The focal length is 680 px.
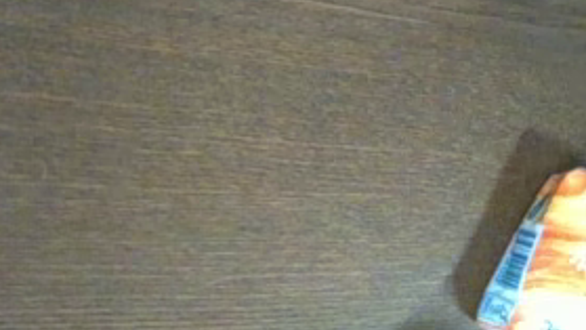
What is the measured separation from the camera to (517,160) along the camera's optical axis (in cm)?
28.2

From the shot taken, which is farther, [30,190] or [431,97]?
[431,97]

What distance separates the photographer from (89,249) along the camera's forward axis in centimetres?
25.4

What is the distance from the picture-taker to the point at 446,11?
10.94 inches

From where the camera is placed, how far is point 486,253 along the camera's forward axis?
0.914 ft

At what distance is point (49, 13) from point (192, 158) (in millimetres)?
69

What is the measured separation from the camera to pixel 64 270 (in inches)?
9.95

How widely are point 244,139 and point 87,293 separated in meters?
0.078

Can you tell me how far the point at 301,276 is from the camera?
266 millimetres

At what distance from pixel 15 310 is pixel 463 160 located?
175 millimetres

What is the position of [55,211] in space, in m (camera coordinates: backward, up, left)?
(-0.253, -0.016, 0.081)

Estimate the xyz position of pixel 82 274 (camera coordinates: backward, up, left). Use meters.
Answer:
(-0.254, -0.039, 0.072)

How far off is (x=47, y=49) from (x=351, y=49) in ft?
0.358

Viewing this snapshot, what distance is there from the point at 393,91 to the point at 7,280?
156 millimetres

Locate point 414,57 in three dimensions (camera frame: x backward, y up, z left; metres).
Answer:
(-0.275, 0.044, -0.050)

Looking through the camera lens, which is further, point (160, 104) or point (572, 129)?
point (572, 129)

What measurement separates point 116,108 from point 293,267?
8.7 cm

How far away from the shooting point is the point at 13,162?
251 millimetres

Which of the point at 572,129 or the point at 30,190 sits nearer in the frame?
the point at 30,190

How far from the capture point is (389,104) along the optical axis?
0.273 m

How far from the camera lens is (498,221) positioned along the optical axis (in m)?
0.280
